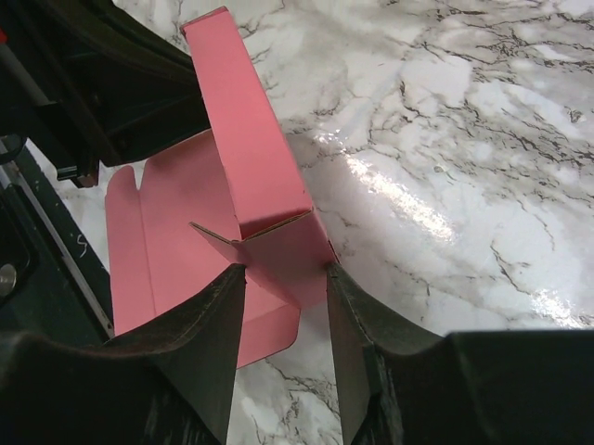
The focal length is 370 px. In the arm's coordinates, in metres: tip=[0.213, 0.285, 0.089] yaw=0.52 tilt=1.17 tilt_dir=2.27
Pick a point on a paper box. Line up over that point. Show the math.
Paper box: pixel (221, 199)
Spot straight below the gripper: (284, 272)
Offset right in the picture ≈ -0.059 m
Offset up in the picture ≈ 0.051 m
Picture right, in the arm's axes = (cos(yaw), sin(yaw)) = (cos(0.52), sin(0.52)) = (0.868, 0.497)
Picture up, in the arm's axes = (-sin(yaw), cos(yaw)) = (-0.497, 0.868)
Move = offset right · picture right + offset up · picture up = -0.059 · (0.868, 0.497) + 0.051 · (-0.497, 0.868) = (-0.077, 0.015) m
Target = tip + move = (0.213, 0.285) + (-0.077, 0.015) = (0.136, 0.300) m
Length of the move = √((-0.077)² + 0.015²) = 0.078 m
Lined up before moving (within 0.02 m)? 0.078 ≥ 0.02, so no
